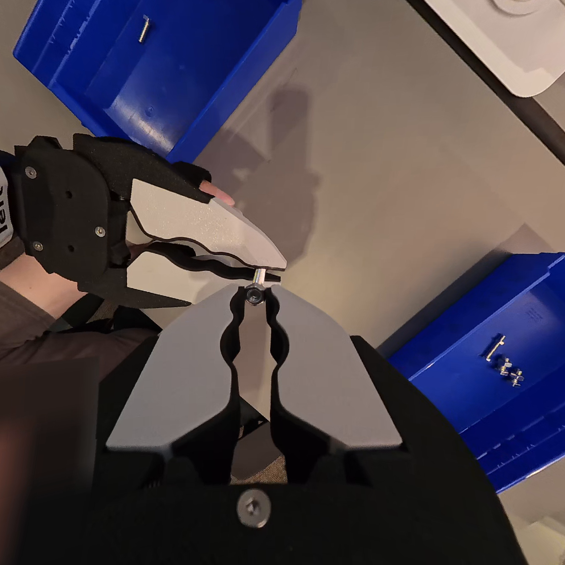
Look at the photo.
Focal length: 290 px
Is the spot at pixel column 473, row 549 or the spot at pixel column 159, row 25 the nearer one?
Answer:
the spot at pixel column 473, row 549
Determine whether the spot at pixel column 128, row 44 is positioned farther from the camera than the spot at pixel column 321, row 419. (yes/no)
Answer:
yes
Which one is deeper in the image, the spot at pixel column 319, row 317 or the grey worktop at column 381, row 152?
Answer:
the grey worktop at column 381, row 152
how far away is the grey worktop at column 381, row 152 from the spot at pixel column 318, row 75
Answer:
13 cm
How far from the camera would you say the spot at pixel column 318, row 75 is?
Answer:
42 cm
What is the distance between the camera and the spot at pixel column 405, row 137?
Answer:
43 cm
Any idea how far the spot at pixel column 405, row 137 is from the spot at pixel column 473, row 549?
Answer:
47 cm
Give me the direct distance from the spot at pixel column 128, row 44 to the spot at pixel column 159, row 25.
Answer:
5 cm
